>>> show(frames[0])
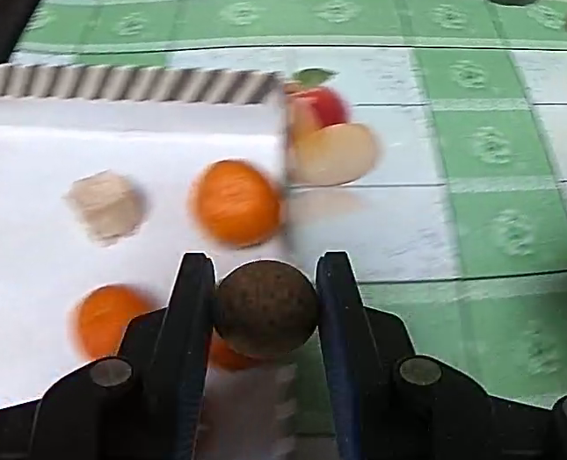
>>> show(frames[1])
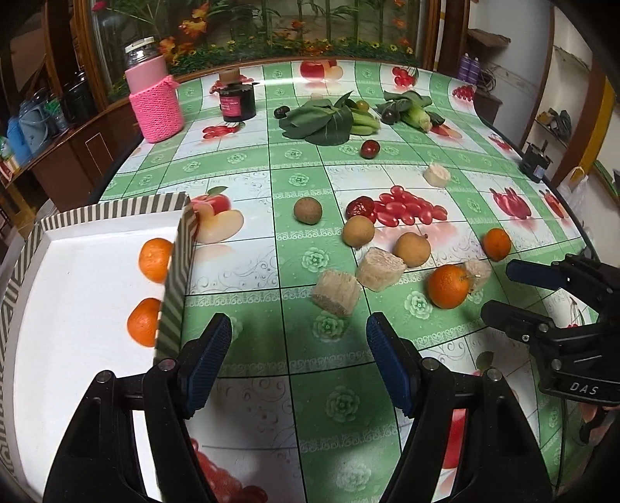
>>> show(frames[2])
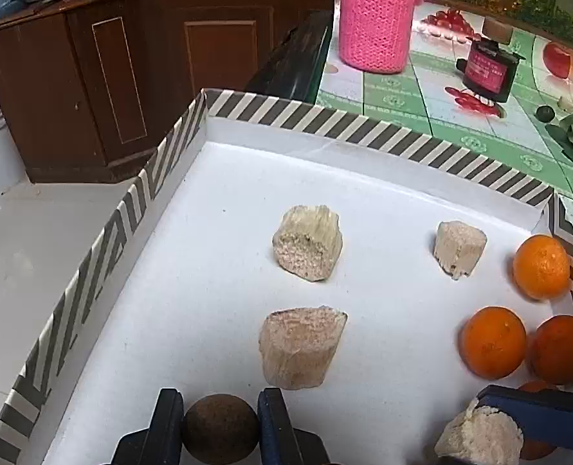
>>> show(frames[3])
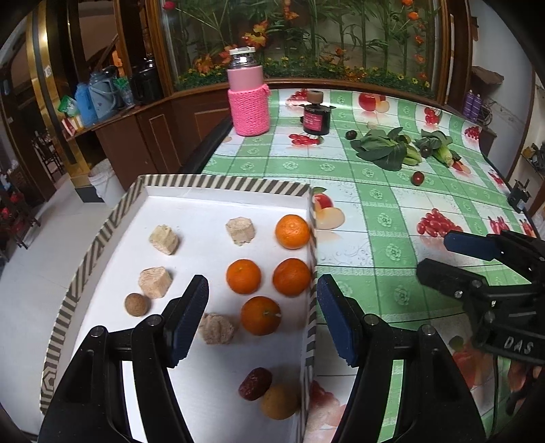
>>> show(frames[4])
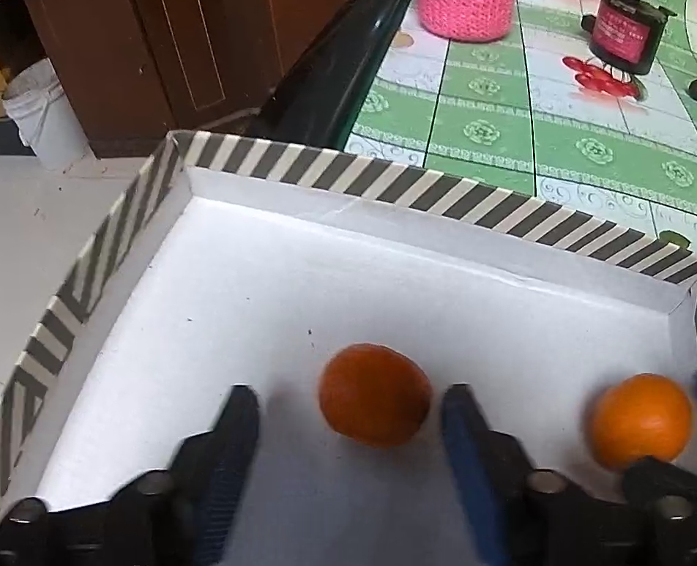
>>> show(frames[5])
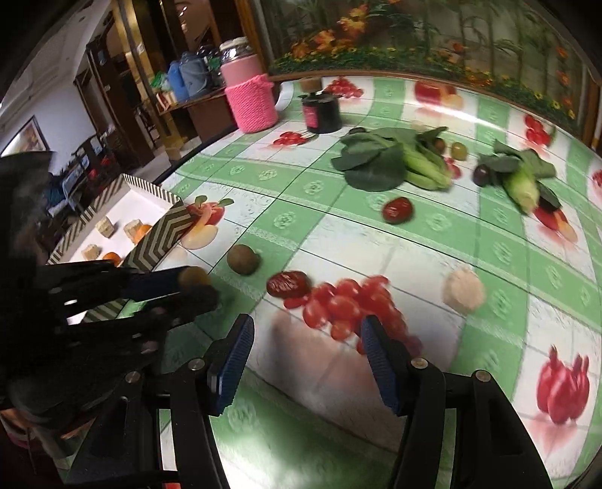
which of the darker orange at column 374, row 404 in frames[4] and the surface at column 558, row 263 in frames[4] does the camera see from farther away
In terms of distance to the camera, between the darker orange at column 374, row 404 in frames[4] and the surface at column 558, row 263 in frames[4] the larger belongs to the surface at column 558, row 263 in frames[4].
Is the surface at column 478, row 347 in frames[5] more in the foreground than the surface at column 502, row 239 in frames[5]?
Yes.
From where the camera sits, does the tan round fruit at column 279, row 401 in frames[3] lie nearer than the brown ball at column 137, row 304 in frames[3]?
Yes.
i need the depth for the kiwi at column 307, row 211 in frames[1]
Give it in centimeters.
The range from the camera to the kiwi at column 307, row 211 in frames[1] is 18.5 cm.
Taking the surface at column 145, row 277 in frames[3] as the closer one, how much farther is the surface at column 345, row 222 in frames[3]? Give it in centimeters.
From the camera, the surface at column 345, row 222 in frames[3] is more distant than the surface at column 145, row 277 in frames[3] by 6.5 cm.
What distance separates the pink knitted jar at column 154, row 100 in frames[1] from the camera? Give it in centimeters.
The pink knitted jar at column 154, row 100 in frames[1] is at a depth of 25.6 cm.
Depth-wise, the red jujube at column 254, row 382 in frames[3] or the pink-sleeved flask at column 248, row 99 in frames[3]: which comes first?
Measured from the camera, the closer of the red jujube at column 254, row 382 in frames[3] and the pink-sleeved flask at column 248, row 99 in frames[3] is the red jujube.
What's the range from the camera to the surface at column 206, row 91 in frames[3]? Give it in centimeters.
The distance between the camera and the surface at column 206, row 91 in frames[3] comes out to 101.3 cm.
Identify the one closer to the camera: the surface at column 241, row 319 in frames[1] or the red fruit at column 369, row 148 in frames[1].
Checking the surface at column 241, row 319 in frames[1] against the red fruit at column 369, row 148 in frames[1], the one with less depth is the surface at column 241, row 319 in frames[1].
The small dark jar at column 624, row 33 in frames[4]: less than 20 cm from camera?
No.
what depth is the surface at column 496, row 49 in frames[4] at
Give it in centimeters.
The depth of the surface at column 496, row 49 in frames[4] is 29.3 cm.
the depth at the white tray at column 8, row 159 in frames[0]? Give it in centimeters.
In camera coordinates, the white tray at column 8, row 159 in frames[0] has a depth of 23.1 cm.
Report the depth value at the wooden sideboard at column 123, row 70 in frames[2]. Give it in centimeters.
The distance between the camera and the wooden sideboard at column 123, row 70 in frames[2] comes out to 118.9 cm.
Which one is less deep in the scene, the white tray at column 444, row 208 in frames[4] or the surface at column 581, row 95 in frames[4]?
Between the white tray at column 444, row 208 in frames[4] and the surface at column 581, row 95 in frames[4], the lens is nearest to the white tray at column 444, row 208 in frames[4].
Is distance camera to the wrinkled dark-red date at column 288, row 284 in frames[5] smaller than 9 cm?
No.
